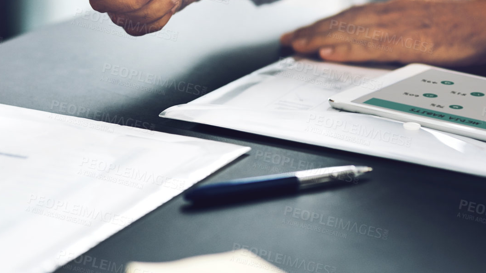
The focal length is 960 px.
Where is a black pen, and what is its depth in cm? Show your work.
Pixel: (270, 184)
Edge pixels: (184, 197), (371, 169)
Size in pixels = sqrt((371 - 184)^2 + (197 - 169)^2) = 189 px
Actual size ≈ 13.0 cm
Depth = focal length * actual size / size in pixels = 960 * 13.0 / 189 = 66.0 cm
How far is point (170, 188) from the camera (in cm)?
66.5
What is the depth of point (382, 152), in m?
0.708
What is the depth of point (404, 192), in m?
0.668
